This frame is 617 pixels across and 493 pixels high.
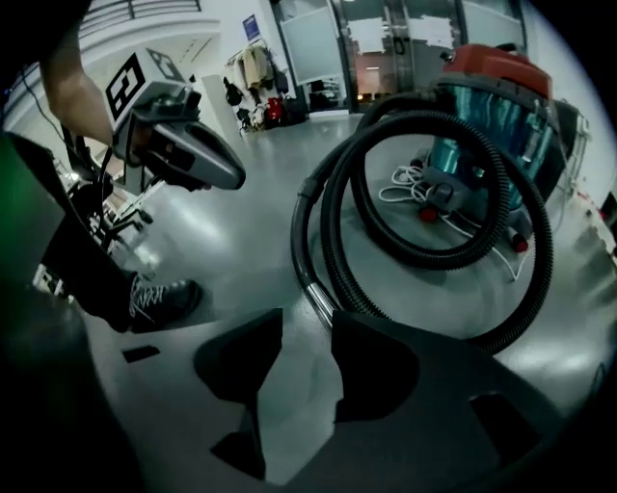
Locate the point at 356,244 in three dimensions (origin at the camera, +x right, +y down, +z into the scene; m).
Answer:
(0.117, 0.006, 0.322)

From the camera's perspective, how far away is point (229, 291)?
1.000ft

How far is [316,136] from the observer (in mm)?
1063

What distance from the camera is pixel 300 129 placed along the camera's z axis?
1439 millimetres

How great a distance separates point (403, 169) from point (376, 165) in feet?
0.45

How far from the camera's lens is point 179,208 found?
692mm

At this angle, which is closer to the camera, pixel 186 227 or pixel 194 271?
pixel 194 271

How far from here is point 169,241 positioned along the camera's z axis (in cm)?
50.3

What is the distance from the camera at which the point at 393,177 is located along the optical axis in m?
0.45

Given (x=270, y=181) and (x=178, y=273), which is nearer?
(x=178, y=273)

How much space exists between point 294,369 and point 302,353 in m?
0.03

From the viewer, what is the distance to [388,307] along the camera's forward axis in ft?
0.73

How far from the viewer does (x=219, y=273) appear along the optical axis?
34.3 centimetres

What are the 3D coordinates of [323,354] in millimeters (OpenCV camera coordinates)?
(30, 182, 198)

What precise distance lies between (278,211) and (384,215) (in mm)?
313

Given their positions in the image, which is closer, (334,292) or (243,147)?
(334,292)

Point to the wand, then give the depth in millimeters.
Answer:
[320, 301], 227 millimeters

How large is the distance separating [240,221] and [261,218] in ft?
0.26
